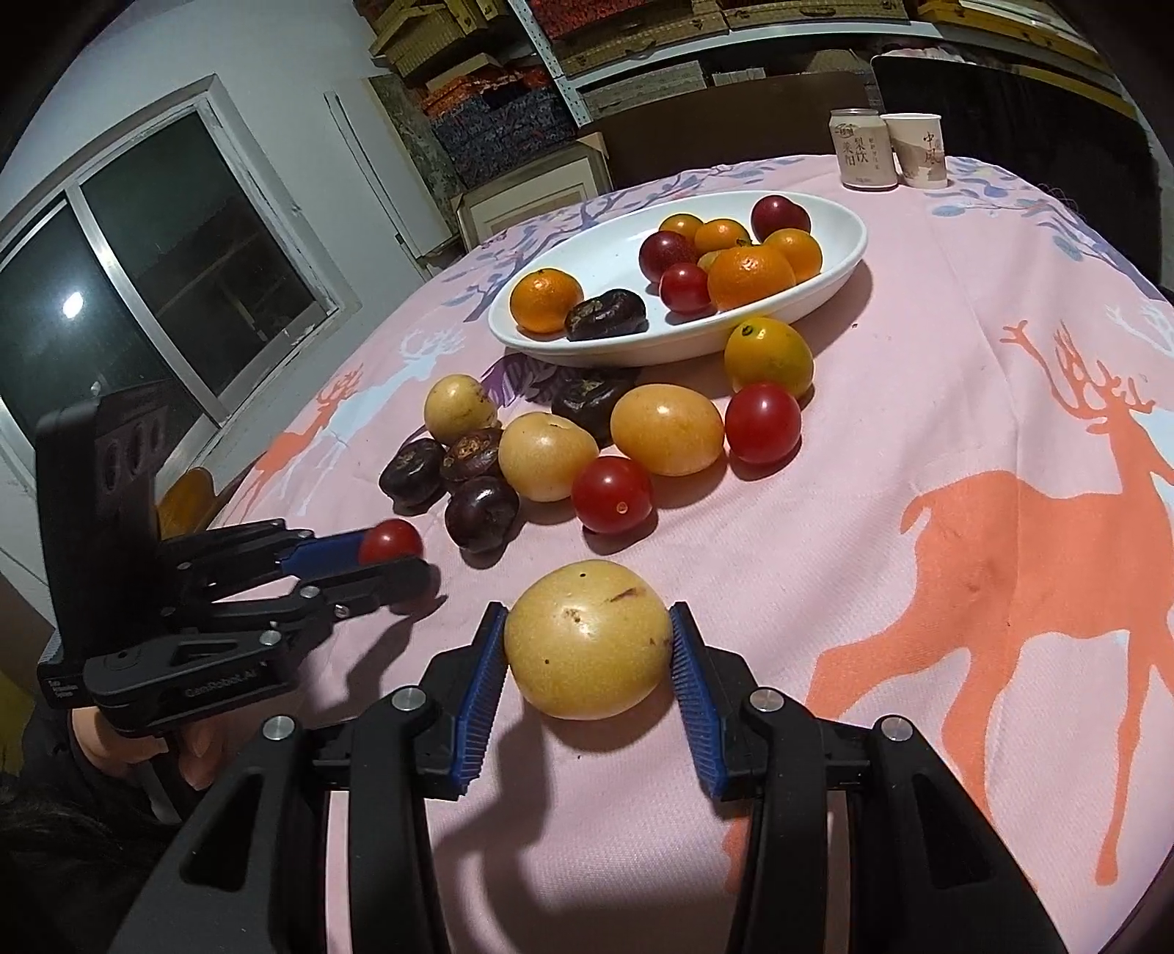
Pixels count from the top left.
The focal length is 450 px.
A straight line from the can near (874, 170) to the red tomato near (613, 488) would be 0.455 metres long.
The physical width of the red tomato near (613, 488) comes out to 0.028 metres.
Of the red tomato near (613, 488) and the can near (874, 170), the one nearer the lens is the red tomato.
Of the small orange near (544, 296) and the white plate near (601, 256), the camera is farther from the white plate.
